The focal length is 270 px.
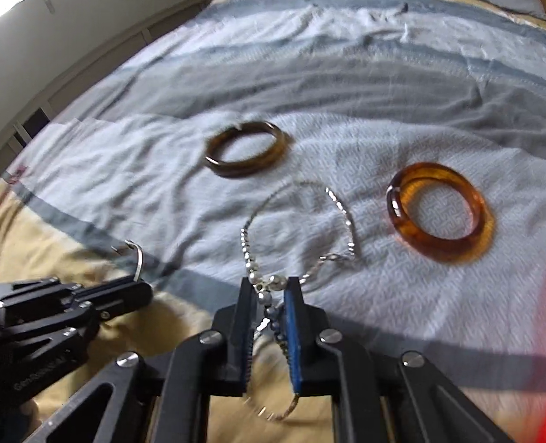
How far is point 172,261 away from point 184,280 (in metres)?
0.021

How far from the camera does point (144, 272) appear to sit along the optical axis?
18.8 cm

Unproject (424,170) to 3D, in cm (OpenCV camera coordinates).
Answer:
(11.1, -3.6, 17.4)

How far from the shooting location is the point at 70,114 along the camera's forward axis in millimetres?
499

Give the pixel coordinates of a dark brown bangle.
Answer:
[244,149]

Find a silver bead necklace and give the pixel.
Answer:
(335,204)

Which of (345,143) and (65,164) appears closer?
(345,143)

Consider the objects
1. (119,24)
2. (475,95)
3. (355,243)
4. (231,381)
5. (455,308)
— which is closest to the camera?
(231,381)

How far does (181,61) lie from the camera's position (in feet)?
1.547

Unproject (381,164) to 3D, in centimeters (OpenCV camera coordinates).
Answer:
(8.2, -4.3, 19.1)

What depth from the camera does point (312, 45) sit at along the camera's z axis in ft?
1.205

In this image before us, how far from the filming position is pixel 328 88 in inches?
10.64

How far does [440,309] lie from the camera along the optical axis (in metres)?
0.124

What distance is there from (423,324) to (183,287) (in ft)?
0.488

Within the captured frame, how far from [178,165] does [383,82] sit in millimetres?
241

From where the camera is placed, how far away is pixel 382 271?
5.75 inches

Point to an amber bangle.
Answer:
[436,213]

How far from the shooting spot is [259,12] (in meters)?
0.664

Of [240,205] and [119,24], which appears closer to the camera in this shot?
[240,205]

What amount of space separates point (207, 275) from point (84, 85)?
1434 mm
